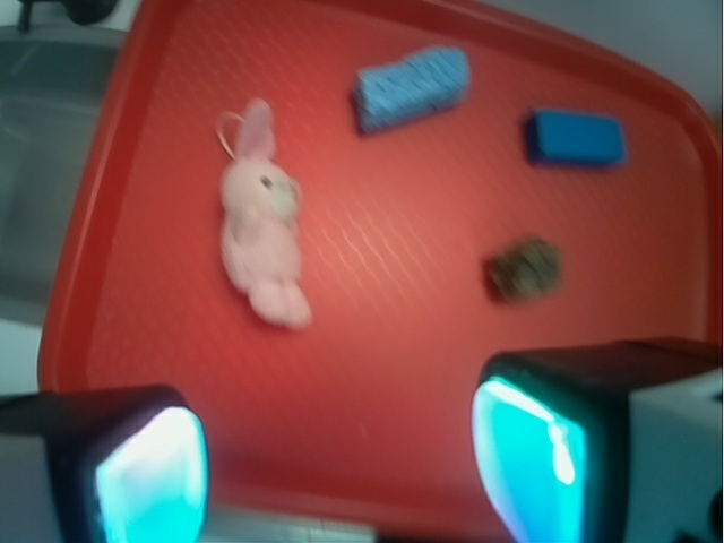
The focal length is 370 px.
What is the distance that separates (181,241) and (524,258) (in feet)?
0.597

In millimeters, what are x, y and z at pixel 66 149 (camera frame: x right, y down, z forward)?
(-154, -70, 195)

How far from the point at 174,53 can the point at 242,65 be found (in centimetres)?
4.0

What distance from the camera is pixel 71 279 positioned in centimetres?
17.7

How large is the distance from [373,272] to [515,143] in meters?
0.122

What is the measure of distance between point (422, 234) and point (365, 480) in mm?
137

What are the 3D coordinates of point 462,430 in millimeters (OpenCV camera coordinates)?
(65, 85, 203)

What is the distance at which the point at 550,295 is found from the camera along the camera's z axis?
0.218 meters

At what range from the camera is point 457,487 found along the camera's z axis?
0.200 meters

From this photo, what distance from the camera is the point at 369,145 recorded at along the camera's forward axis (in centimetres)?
21.5

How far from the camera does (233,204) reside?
181 mm

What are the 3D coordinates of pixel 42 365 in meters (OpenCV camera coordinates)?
(-0.148, 0.044, 0.172)

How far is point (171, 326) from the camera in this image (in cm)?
19.1

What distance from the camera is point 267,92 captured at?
0.693ft

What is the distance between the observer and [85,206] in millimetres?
182

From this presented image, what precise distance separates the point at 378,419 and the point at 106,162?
0.196m

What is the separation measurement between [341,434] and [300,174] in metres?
0.143

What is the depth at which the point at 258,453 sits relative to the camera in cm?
19.0
